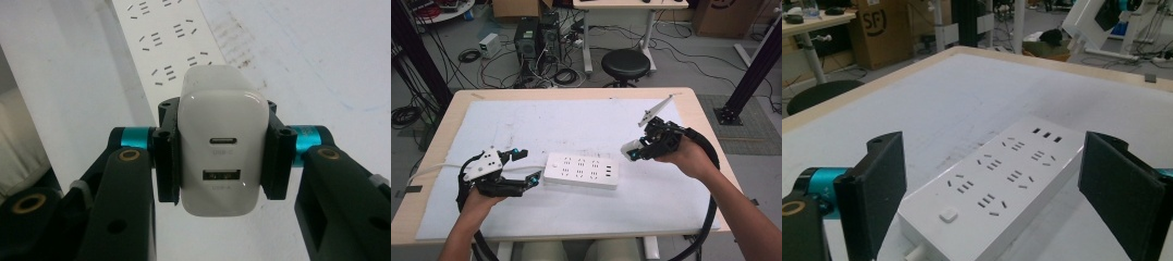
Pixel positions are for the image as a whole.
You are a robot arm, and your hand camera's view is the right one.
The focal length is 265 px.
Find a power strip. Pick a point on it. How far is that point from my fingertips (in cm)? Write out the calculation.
Where the fingertips would meet: pixel (993, 150), depth ~ 11.2 cm
Power strip: pixel (998, 188), depth ~ 24.2 cm
Forward = object depth - fingertip depth = 24.2 - 11.2 = 13.0 cm
Right of the fingertips ~ 1.6 cm
Down from the fingertips ~ 3.7 cm
Straight-line distance = sqrt(forward**2 + right**2 + down**2) = sqrt(13.0**2 + 1.6**2 + 3.7**2) = 13.6 cm
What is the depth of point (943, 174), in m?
0.260
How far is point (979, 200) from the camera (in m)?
0.231
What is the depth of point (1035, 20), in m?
3.411
